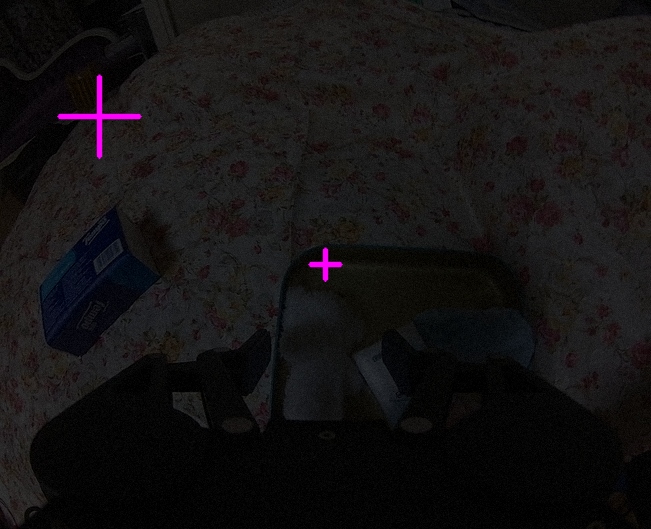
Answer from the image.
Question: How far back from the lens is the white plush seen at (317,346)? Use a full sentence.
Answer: Seen from the camera, the white plush seen at (317,346) lies at a depth of 18.8 cm.

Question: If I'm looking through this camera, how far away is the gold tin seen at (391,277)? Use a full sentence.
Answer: The gold tin seen at (391,277) has a depth from the camera of 26.3 cm.

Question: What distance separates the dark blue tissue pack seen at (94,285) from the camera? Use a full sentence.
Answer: The camera sees the dark blue tissue pack seen at (94,285) at a depth of 23.1 cm.

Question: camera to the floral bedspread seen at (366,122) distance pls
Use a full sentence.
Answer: Seen from the camera, the floral bedspread seen at (366,122) lies at a depth of 39.4 cm.

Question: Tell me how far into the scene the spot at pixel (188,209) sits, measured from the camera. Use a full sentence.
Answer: The range from the camera to the spot at pixel (188,209) is 33.0 cm.

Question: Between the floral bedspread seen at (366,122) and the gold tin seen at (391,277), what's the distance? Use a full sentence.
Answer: The gold tin seen at (391,277) lies at a distance from the floral bedspread seen at (366,122) of about 24.9 cm.

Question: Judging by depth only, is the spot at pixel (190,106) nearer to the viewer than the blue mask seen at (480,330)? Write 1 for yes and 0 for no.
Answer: 0

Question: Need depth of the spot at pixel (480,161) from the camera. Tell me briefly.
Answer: The spot at pixel (480,161) sits 29.3 cm from the camera.

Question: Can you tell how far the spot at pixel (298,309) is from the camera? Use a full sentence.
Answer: In this image, the depth of the spot at pixel (298,309) is roughly 20.9 cm.

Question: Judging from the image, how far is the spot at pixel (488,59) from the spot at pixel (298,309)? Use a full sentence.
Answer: The direct distance between the spot at pixel (488,59) and the spot at pixel (298,309) works out to 40.2 cm.

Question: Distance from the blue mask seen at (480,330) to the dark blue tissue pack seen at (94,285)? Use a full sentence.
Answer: The real-world distance between the dark blue tissue pack seen at (94,285) and the blue mask seen at (480,330) is approximately 34.2 cm.

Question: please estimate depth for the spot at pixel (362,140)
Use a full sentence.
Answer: The spot at pixel (362,140) appears at a camera distance of 37.6 cm.

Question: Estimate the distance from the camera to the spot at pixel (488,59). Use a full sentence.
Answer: The camera is separated from the spot at pixel (488,59) by 30.0 cm.

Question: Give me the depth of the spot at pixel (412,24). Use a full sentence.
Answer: The spot at pixel (412,24) lies at roughly 38.8 cm from the camera.

